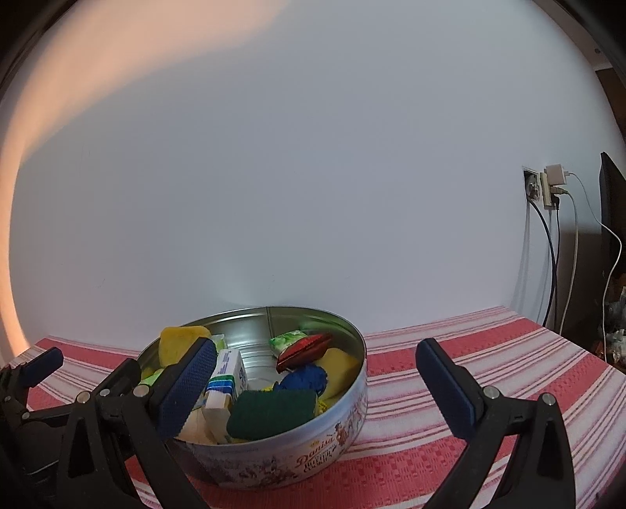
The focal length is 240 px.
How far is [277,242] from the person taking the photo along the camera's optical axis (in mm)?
340

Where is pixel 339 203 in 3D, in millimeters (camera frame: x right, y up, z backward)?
(32, 97, -333)

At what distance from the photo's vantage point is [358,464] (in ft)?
0.507

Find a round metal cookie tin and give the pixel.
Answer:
(313, 462)

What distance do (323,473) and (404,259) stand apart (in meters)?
0.312

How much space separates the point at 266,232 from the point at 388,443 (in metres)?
0.300

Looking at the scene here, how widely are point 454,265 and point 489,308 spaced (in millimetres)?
147

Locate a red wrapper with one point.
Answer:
[305,351]

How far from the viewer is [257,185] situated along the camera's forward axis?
31.6 centimetres

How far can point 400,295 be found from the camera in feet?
1.238

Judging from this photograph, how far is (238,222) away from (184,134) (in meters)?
0.171

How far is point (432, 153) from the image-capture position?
0.314 m

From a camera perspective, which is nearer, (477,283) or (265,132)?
(265,132)

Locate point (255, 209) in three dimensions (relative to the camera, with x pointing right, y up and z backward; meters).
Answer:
(-0.087, 0.087, -0.325)

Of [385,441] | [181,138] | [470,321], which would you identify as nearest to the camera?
[385,441]

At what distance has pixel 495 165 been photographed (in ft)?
1.055

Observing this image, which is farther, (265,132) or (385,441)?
(265,132)

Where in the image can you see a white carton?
(227,376)

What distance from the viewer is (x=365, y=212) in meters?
0.339

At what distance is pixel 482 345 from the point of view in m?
0.293
